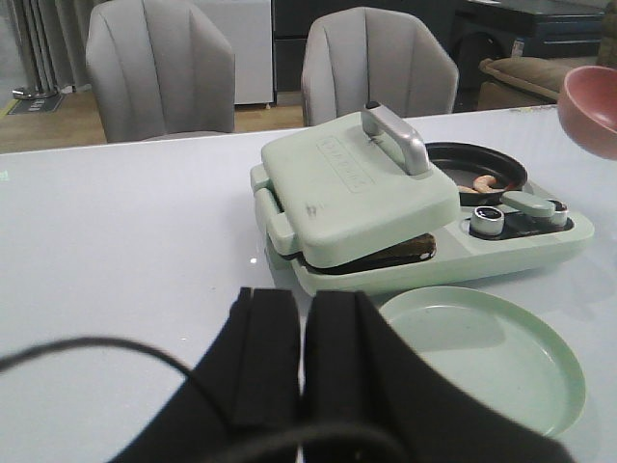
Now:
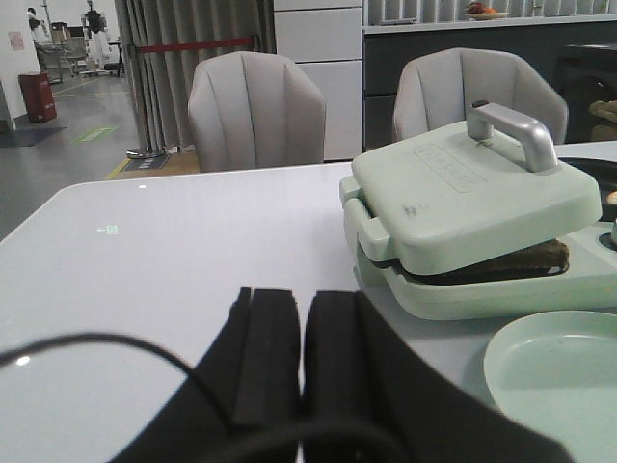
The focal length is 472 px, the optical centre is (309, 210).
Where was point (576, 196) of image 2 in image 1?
[441, 200]
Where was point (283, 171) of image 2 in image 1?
[194, 141]
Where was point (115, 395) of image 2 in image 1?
[50, 390]
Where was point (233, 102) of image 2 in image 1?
[135, 51]
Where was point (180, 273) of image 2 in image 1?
[98, 261]
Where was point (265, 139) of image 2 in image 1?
[172, 91]
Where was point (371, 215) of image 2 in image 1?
[279, 208]
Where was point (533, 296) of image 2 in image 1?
[408, 278]
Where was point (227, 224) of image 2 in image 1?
[140, 204]
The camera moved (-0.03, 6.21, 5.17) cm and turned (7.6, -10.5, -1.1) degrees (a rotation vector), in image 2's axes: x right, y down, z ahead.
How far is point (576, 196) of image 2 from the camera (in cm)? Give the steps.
Match in image 1: (441, 200)
Lens distortion: small
With the camera's turn undone = (441, 200) rotated by (-7.6, 10.5, 1.1) degrees = (541, 268)
Shift in y = 268 - 196 = 72 px
Pixels from centre = 268 - 210 = 58 px
Depth = (focal length * move down - pixels from centre * move ahead) / shift = (472 * 6.21 - 58 * 5.17) / 72 = (2931.12 - 299.86) / 72 = 2631.26 / 72 = 36.5 cm
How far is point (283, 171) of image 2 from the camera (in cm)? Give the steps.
Match in image 1: (194, 141)
Lens distortion: small
With the camera's turn undone = (194, 141) rotated by (-7.6, 10.5, 1.1) degrees = (284, 204)
Shift in y = 204 - 171 = 33 px
Pixels from centre = 204 - 210 = -6 px
Depth = (focal length * move down - pixels from centre * move ahead) / shift = (472 * 6.21 - (-6) * 5.17) / 33 = (2931.12 - (-31.02)) / 33 = 2962.14 / 33 = 89.8 cm
